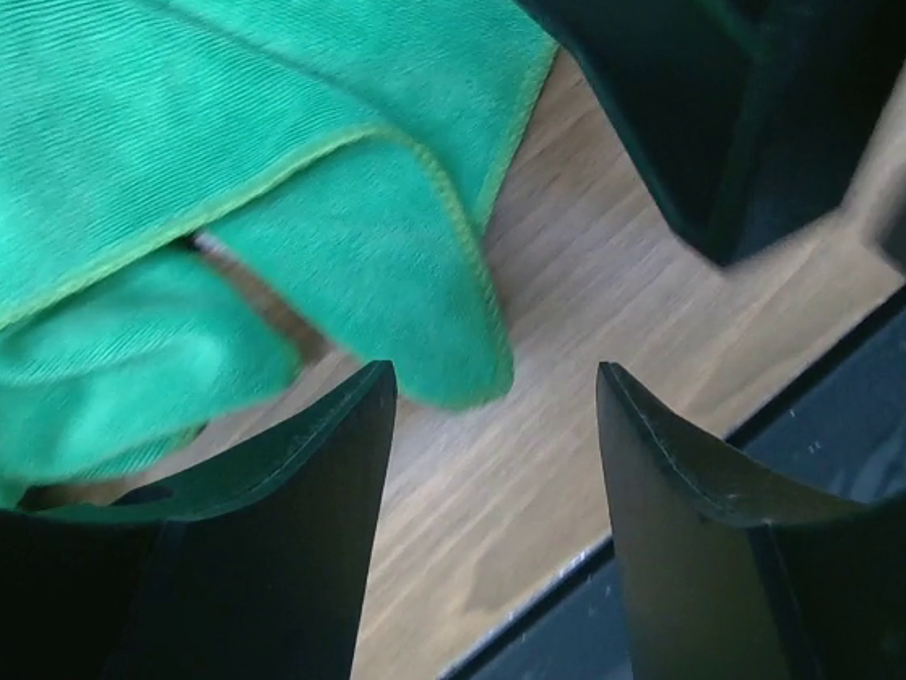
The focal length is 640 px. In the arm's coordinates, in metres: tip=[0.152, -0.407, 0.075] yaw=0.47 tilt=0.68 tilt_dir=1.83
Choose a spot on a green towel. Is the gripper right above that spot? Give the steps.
Green towel: pixel (299, 80)
Spot straight below the gripper: (477, 332)
Gap right in the picture ≈ -0.046 m
Gap up in the picture ≈ 0.071 m
Picture right, in the arm's axes = (cos(yaw), sin(yaw)) = (cos(0.47), sin(0.47)) = (0.892, 0.453)
Picture up, in the arm's axes = (-sin(yaw), cos(yaw)) = (-0.453, 0.892)
Move = gap right × picture right + gap up × picture up = -0.046 × (0.892, 0.453) + 0.071 × (-0.453, 0.892) = (-0.073, 0.042) m
New position = tip + move = (0.152, -0.407) + (-0.073, 0.042) = (0.079, -0.365) m
Distance to move = √((-0.073)² + 0.042²) = 0.084 m
Lined up (within 0.02 m)? 0.084 ≥ 0.02, so no
